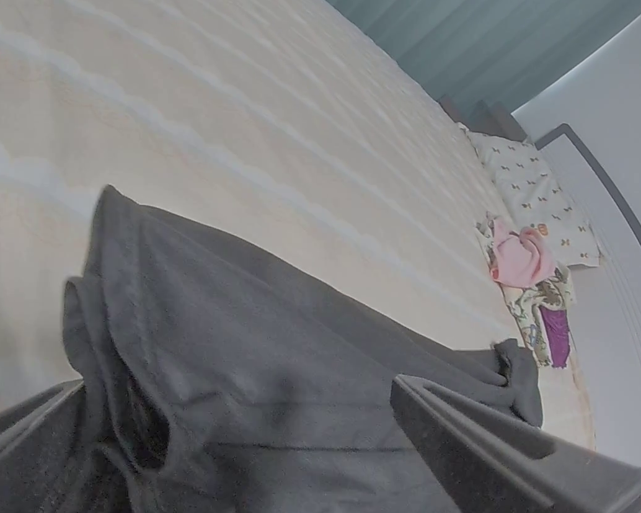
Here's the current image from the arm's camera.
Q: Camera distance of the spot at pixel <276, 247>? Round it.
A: Roughly 19 centimetres
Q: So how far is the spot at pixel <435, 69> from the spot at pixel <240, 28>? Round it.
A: Roughly 154 centimetres
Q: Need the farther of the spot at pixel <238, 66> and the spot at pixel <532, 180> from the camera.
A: The spot at pixel <532, 180>
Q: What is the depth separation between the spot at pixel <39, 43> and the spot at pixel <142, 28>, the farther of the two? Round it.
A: Roughly 7 centimetres
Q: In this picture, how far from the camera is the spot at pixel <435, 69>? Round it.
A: Roughly 150 centimetres
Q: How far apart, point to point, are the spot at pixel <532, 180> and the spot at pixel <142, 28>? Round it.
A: Roughly 149 centimetres
